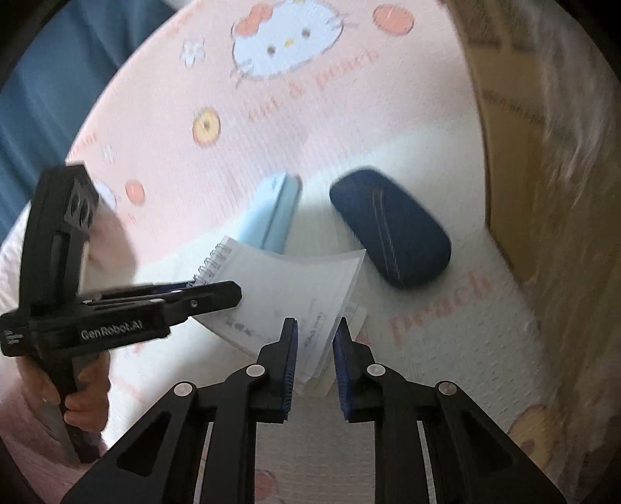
What's the depth of the point at [465, 321] in this frame?
A: 6.4 cm
B: 17.5 cm
C: 10.6 cm
D: 3.9 cm
Answer:
C
Can you tell how far the point at [331, 242] is from the camera?
A: 19.3 cm
B: 12.2 cm
C: 30.5 cm
Answer:
A
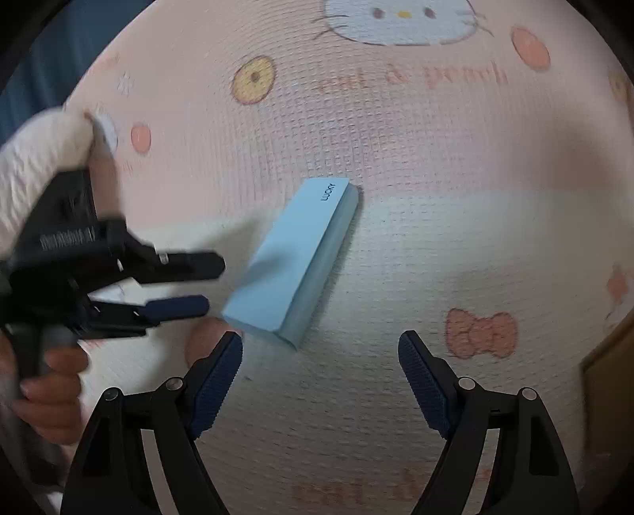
What's the depth of the point at [467, 340] in this frame?
A: 23.2 cm
B: 5.3 cm
C: 11.1 cm
Answer:
C
Can you tell how far the point at [333, 367] is from the camera?
A: 12.5 cm
B: 8.3 cm
Answer:
A
